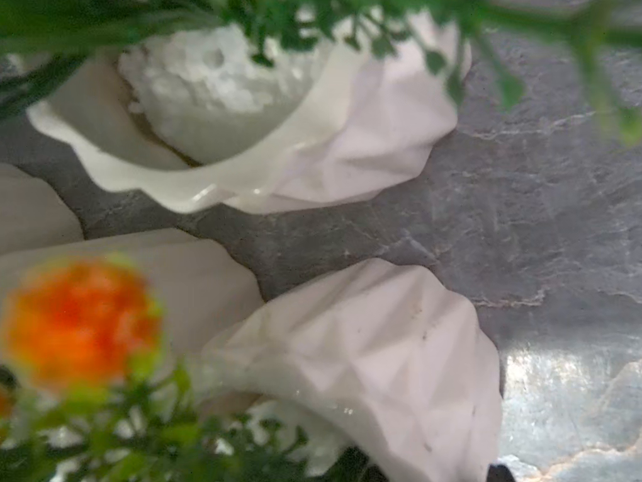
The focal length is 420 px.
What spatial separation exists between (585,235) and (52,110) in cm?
14.2

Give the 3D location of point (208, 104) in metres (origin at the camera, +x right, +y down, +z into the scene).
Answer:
(-0.024, -0.029, 0.109)

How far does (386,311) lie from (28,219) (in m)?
0.164

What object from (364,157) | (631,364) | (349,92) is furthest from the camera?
(631,364)

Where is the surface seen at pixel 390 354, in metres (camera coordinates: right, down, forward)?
(0.017, 0.026, 0.101)

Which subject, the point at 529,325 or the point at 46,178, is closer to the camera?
the point at 529,325

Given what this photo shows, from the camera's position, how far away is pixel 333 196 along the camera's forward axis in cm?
10.9

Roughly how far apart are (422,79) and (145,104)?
6.7 cm

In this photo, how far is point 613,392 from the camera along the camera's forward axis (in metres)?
0.128

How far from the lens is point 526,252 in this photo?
13.5cm

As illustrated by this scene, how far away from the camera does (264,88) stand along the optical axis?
0.102m

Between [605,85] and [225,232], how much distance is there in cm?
15.2

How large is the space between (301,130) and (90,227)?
0.561ft

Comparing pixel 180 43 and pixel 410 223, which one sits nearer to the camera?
pixel 180 43

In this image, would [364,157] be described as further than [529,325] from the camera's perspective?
No

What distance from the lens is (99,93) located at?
113 mm

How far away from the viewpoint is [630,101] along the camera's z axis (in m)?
0.114

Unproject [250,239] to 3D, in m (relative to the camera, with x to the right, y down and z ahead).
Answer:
(-0.026, 0.000, 0.186)

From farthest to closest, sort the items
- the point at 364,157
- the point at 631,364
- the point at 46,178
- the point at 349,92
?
the point at 46,178
the point at 631,364
the point at 364,157
the point at 349,92

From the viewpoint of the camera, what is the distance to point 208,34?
0.107m

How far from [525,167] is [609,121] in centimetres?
2.9

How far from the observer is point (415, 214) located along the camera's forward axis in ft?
0.499

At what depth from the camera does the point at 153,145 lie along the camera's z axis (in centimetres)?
11.2
